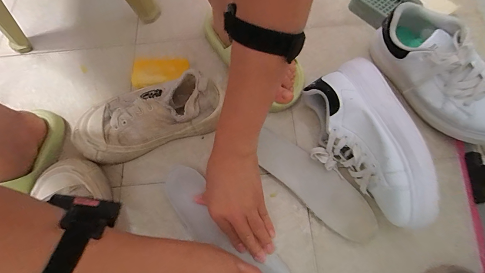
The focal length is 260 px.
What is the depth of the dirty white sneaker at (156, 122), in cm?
43.3
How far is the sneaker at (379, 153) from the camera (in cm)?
39.2
